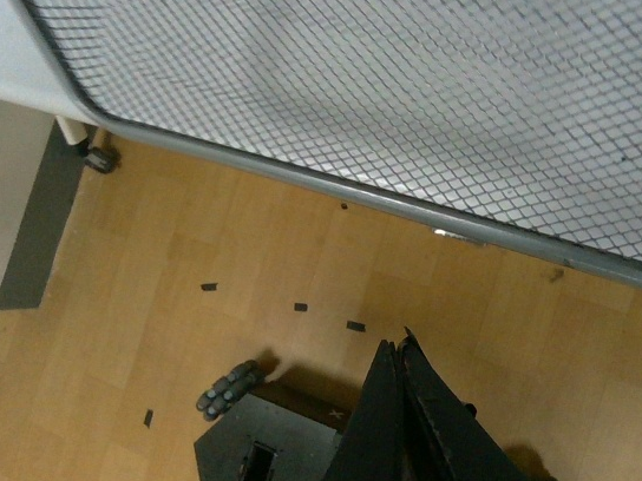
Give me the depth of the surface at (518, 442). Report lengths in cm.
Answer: 86.7 cm
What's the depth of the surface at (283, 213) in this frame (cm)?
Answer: 107.6 cm
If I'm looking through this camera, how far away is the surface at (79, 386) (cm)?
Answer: 123.1 cm
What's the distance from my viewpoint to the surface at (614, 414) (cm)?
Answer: 81.6 cm
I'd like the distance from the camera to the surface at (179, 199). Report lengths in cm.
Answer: 116.6 cm
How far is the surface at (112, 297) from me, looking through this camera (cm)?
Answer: 121.3 cm
